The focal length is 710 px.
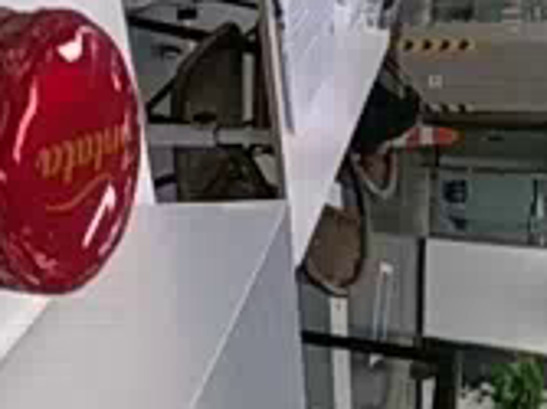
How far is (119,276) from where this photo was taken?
334mm

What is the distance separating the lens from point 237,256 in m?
0.341

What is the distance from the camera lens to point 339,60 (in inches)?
59.64

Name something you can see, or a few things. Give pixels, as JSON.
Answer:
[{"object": "red cap", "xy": [14, 152]}]

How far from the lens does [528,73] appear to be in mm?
8240

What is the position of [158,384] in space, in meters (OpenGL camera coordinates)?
(-0.044, -0.068, -0.270)

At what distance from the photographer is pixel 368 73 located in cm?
191.9

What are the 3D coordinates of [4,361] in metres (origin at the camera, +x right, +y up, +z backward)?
(-0.112, -0.067, -0.287)

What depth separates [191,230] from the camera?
14.44 inches

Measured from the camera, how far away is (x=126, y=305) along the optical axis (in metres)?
0.313

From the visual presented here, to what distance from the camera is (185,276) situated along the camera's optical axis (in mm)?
330

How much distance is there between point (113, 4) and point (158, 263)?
141mm

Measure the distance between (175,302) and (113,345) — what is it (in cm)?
3.5
